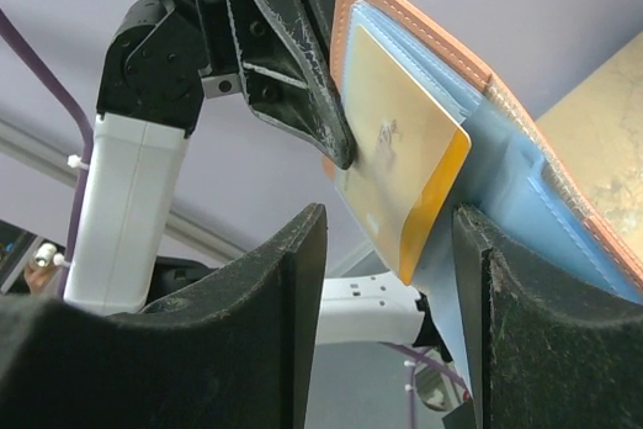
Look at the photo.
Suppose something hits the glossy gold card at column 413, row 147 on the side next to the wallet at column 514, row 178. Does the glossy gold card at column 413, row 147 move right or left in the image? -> left
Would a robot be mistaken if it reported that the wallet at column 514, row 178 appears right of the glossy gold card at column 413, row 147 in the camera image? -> no
